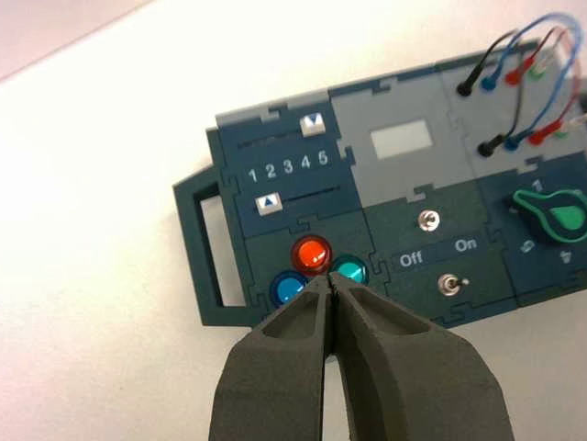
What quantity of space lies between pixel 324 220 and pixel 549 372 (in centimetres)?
27.6

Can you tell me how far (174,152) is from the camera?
42.0 centimetres

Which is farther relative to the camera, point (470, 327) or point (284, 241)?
point (470, 327)

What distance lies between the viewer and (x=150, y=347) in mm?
384

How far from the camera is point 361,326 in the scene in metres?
0.09

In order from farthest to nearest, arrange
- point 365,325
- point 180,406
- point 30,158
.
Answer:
point 30,158 → point 180,406 → point 365,325

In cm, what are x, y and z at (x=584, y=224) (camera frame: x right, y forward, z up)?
(22.4, 29.8, -0.3)

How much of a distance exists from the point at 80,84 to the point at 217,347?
1.046 ft

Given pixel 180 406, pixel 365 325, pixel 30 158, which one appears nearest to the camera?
pixel 365 325

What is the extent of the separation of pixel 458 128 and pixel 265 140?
0.538 ft

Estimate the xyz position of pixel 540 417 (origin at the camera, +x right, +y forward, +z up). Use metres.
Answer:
(0.237, 0.371, -0.189)

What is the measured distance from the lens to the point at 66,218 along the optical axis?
16.08 inches

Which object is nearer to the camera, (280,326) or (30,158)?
(280,326)

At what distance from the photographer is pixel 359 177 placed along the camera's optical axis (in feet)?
1.07

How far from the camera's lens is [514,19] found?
447 millimetres

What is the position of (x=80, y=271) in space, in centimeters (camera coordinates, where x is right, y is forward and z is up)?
(-21.2, 39.8, -5.1)

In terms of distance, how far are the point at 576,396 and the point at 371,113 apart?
1.103 ft

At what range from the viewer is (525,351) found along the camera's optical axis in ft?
1.25

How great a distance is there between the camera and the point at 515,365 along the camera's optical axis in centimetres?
37.8

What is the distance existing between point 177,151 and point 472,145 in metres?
0.29

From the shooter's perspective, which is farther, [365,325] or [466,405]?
[365,325]

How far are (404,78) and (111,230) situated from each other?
0.32 m

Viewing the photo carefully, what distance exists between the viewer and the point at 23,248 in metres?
0.40
